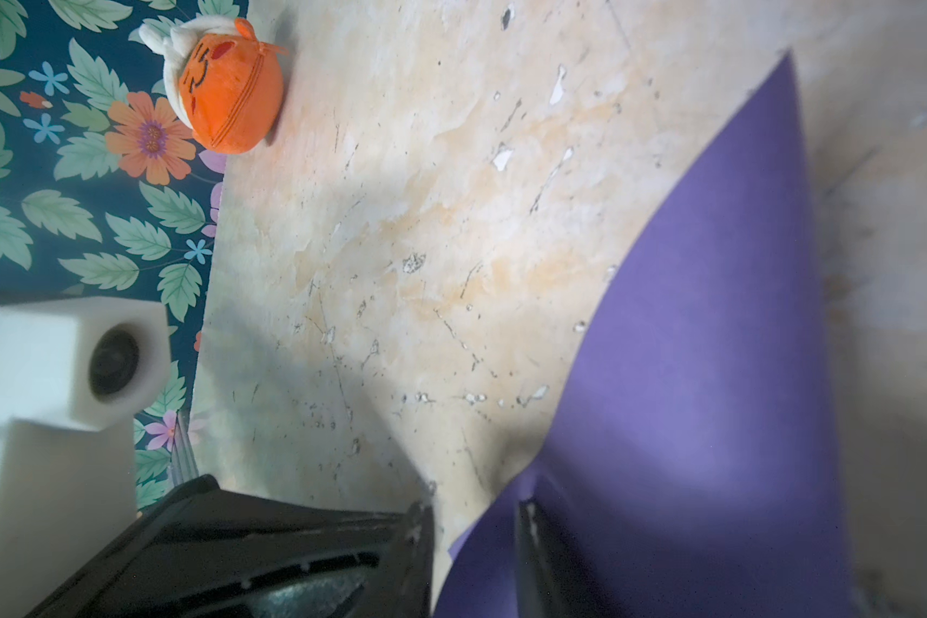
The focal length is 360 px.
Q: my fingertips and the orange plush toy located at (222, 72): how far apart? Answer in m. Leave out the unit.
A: 0.301
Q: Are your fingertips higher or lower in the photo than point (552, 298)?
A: lower
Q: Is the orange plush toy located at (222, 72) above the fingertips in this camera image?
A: yes
